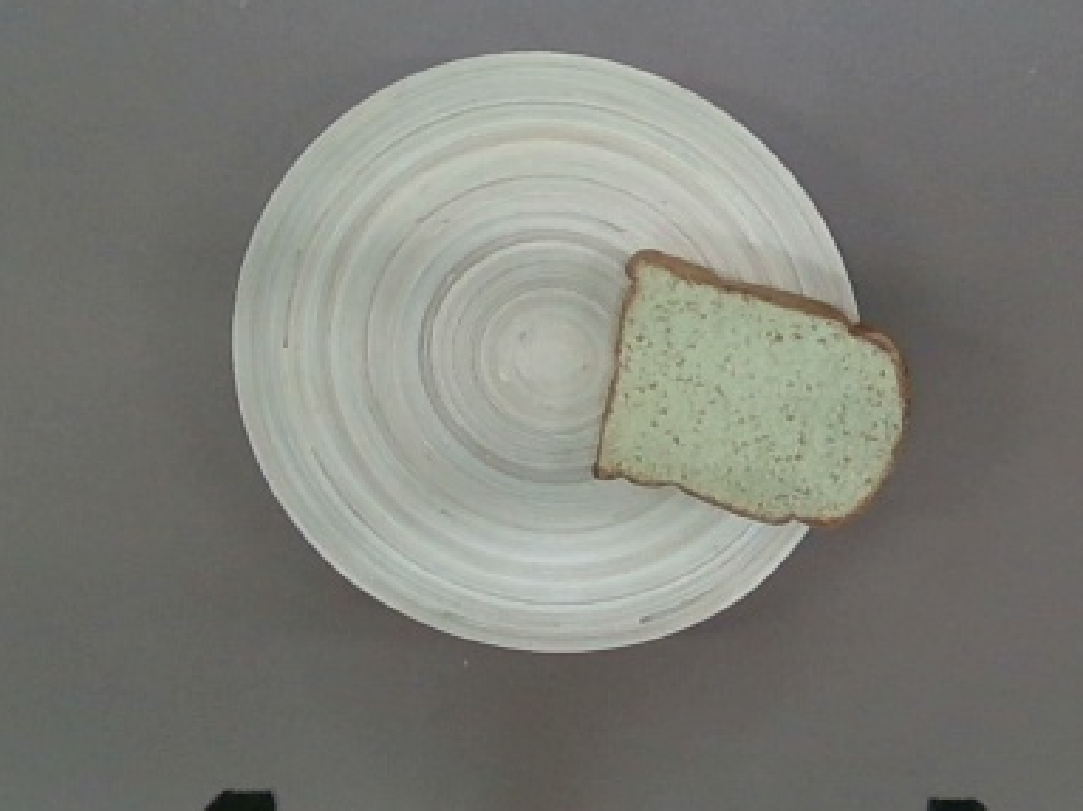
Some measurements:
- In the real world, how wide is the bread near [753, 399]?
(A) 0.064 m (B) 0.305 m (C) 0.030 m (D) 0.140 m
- (D) 0.140 m
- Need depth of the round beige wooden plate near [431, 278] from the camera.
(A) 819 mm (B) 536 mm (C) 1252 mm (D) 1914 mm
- (B) 536 mm
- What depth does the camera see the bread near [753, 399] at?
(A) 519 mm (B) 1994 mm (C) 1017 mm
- (A) 519 mm
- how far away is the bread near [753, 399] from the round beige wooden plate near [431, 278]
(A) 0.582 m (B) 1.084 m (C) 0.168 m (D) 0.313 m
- (C) 0.168 m
